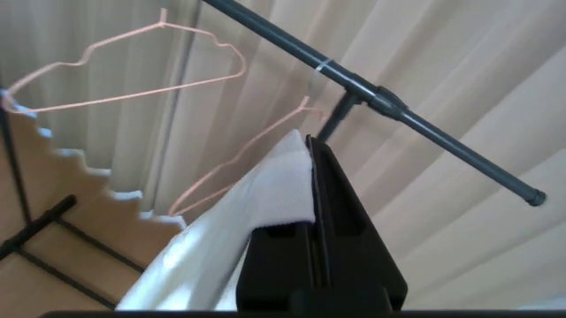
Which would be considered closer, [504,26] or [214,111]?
[504,26]

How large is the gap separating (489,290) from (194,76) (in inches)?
50.90

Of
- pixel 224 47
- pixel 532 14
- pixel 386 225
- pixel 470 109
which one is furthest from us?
pixel 386 225

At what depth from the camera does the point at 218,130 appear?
1.054 meters

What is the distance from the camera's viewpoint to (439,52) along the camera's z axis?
666 mm

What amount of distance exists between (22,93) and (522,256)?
2.183 metres

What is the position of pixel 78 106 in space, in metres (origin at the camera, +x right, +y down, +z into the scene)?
(-0.878, -0.229, 1.224)

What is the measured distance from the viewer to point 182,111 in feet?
3.288

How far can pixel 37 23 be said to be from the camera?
1.024 meters

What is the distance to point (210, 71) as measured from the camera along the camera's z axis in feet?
2.974

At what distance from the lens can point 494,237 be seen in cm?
90.1

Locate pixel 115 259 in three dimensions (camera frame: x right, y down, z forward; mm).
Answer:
(-710, 427, 1213)

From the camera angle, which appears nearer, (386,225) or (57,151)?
(386,225)

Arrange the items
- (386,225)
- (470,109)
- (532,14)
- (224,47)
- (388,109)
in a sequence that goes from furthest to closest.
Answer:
(386,225)
(224,47)
(470,109)
(532,14)
(388,109)

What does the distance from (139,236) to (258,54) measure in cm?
101.6

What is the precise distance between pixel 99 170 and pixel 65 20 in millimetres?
716

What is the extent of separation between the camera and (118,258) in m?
1.214

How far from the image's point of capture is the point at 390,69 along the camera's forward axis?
0.736 m

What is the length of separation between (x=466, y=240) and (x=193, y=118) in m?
1.027

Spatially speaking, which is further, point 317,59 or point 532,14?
point 532,14

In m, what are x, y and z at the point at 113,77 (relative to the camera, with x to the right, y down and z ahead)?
(-0.629, -0.307, 1.063)

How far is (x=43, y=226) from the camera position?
117.5 centimetres

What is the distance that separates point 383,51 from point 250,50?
36.5 centimetres
